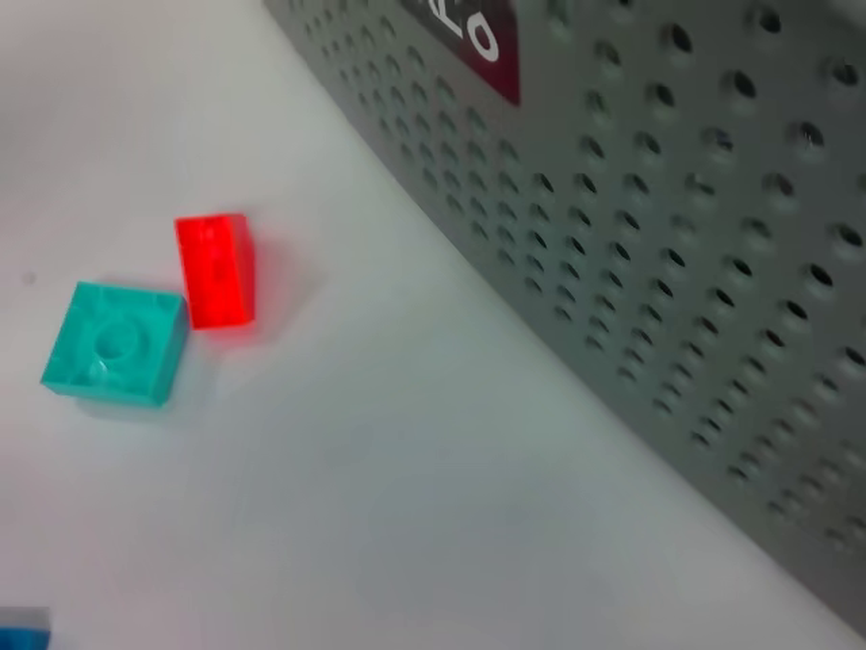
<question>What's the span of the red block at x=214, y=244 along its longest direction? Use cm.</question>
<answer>I make the red block at x=214, y=244 about 3.1 cm.</answer>
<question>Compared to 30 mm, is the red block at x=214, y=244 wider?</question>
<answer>no</answer>
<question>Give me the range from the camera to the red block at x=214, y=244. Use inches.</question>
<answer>The camera is 9.0 in from the red block at x=214, y=244.</answer>
